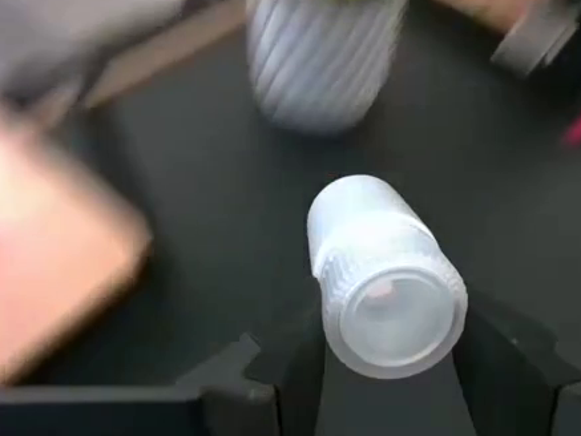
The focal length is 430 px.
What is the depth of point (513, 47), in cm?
51.4
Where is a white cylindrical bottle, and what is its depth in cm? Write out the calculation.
Pixel: (391, 283)
Endpoints: (322, 288), (448, 261)
Apparent size = √((448 - 322)² + (288 - 261)²) = 129 px
Real size ≈ 2.7 cm
Depth = focal length × real size / apparent size = 430 × 2.7 / 129 = 9.0 cm
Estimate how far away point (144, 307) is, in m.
0.307
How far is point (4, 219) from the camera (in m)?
0.279
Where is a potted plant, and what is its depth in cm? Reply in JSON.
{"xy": [323, 21], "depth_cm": 32.8}
